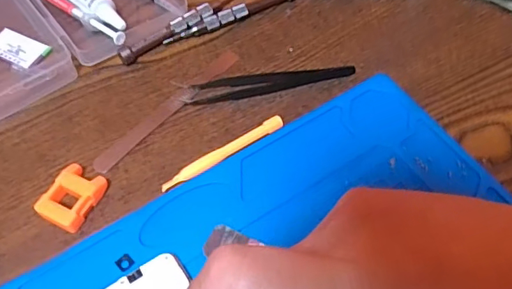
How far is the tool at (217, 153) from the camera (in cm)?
29.1
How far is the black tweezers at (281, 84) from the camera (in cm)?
32.2
